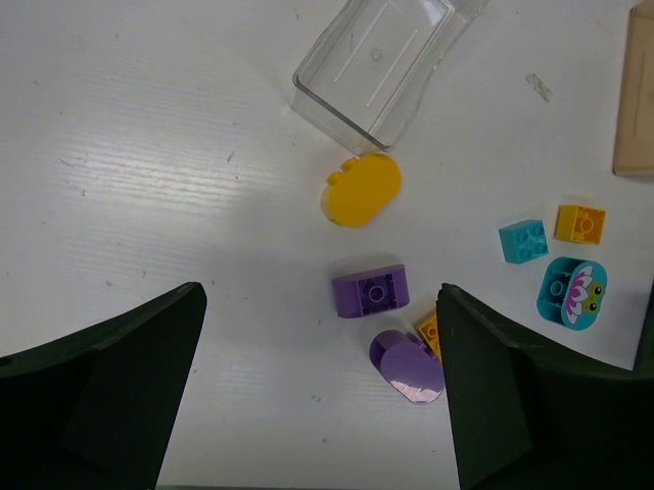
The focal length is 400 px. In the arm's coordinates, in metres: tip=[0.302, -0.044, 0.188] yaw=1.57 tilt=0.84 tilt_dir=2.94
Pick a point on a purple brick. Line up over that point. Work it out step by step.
Purple brick: pixel (380, 290)
Where the gripper would land: (272, 256)
Error right in the picture: about 0.085 m
Error up in the picture: about -0.028 m
Picture right, in the arm's axes = (cos(yaw), sin(yaw)) = (cos(1.57), sin(1.57)) = (0.001, 1.000)
Picture up, in the arm's axes = (-sin(yaw), cos(yaw)) = (-1.000, 0.001)
Move = error right * picture right + error up * picture up = 0.085 * (0.001, 1.000) + (-0.028) * (-1.000, 0.001) = (0.028, 0.085) m
New position = tip + move = (0.302, -0.044) + (0.028, 0.085) = (0.330, 0.041) m
Length of the move = sqrt(0.028^2 + 0.085^2) = 0.089 m
Lined up to begin with (within 0.02 m)? 0.089 >= 0.02, so no
